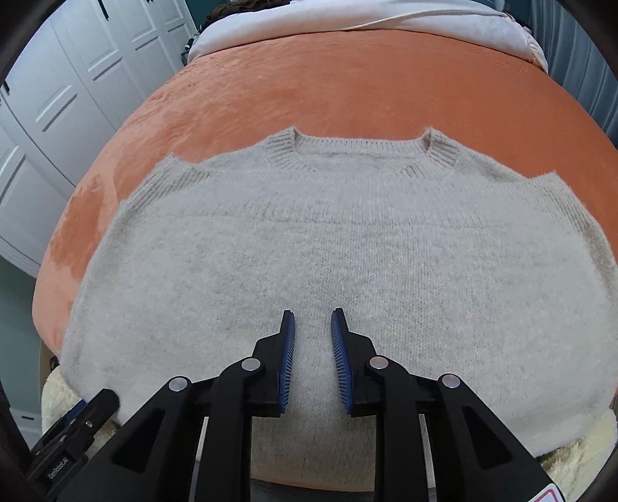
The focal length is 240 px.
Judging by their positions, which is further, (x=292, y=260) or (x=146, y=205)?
(x=146, y=205)

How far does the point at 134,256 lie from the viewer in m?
0.161

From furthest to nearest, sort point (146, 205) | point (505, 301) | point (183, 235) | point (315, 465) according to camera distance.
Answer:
point (146, 205) > point (183, 235) > point (505, 301) > point (315, 465)

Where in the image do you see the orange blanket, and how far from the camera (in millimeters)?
[347,84], 297 millimeters

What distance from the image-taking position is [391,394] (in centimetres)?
6.2

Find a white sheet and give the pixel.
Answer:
[347, 15]

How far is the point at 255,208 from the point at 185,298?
0.258ft

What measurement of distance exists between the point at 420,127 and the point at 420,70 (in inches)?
9.57

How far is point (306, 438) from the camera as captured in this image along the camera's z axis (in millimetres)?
90

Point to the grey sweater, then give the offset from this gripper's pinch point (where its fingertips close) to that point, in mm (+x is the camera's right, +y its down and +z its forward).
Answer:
[328,251], offset (9, -41, 10)

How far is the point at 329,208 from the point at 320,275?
0.051 metres

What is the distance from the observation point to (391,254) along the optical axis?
5.21 inches

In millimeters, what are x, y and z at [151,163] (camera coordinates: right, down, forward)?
(-244, -146, 283)

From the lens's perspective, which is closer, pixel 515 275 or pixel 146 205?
pixel 515 275

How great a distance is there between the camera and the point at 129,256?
162 millimetres

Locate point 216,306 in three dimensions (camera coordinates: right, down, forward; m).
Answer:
(-0.055, 0.027, 0.130)

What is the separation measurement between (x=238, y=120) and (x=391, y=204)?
0.261 metres

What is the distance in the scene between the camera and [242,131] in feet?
0.893

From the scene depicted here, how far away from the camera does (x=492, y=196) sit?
0.491 feet

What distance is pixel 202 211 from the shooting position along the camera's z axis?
0.171 m
